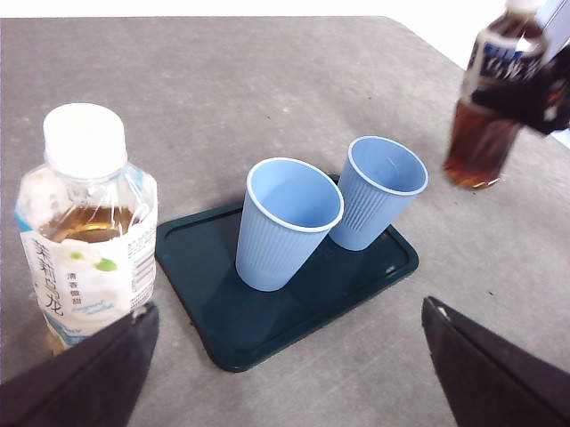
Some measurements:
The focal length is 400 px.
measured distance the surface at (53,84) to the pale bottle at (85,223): 0.41 metres.
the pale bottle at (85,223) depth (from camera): 0.18 metres.
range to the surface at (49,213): 0.18 metres.
